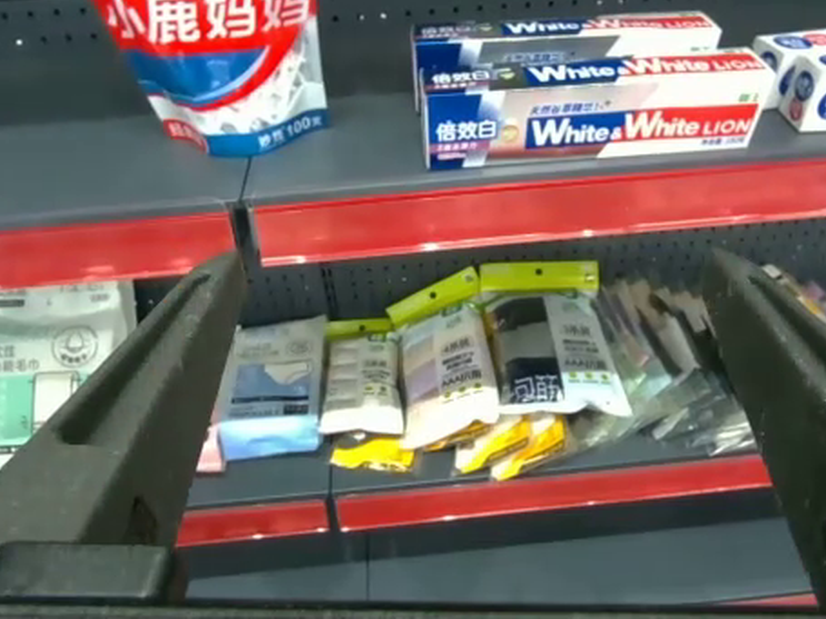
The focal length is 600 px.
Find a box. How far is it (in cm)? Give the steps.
Location: (636, 104)
Endpoints: (423, 121), (761, 96)
Apparent size = √((761 - 423)² + (121 - 96)²) = 339 px
Actual size ≈ 22.1 cm
Depth = focal length · actual size / apparent size = 600 · 22.1 / 339 = 39.1 cm
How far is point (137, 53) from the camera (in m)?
0.395
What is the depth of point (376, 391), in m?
0.754
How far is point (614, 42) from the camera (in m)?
0.433
